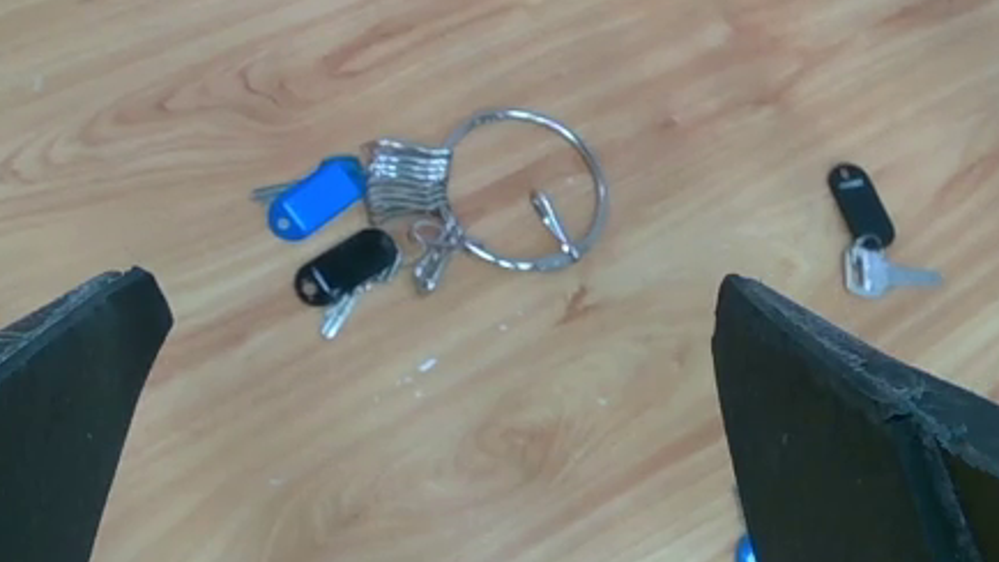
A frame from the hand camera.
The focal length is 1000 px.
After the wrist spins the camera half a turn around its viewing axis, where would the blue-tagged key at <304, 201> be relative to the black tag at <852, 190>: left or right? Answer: right
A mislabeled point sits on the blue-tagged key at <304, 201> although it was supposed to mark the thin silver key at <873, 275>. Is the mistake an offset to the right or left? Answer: left
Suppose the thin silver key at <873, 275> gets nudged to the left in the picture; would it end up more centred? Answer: yes
